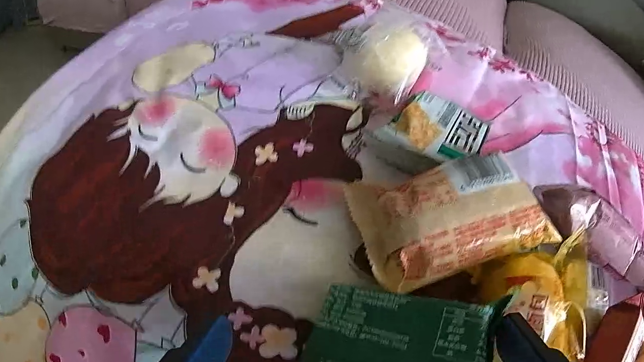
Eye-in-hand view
Query: For the yellow bread packet at <466, 212>, is its width over 6.6 centimetres?
Result: Nope.
Query: How far from the camera would you say the cartoon-print blanket at <164, 187> is? Roughly is fine.
Result: About 14 centimetres.
Query: checking depth order, the green packet at <421, 355> or the yellow bread packet at <466, 212> nearer the camera?
Result: The green packet.
